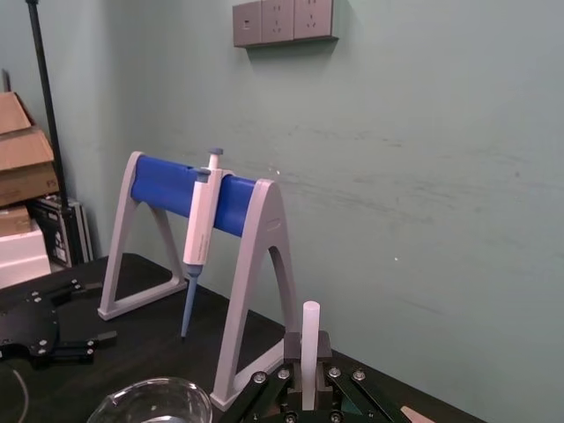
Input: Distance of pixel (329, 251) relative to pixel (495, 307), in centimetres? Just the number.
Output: 34.7
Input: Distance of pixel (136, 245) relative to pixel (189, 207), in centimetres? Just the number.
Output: 104.3
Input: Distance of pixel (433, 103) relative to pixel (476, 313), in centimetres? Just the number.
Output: 39.4
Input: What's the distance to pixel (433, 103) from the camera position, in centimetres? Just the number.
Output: 60.8
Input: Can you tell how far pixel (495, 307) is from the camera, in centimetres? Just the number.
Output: 62.2
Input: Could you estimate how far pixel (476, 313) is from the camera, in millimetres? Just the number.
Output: 644
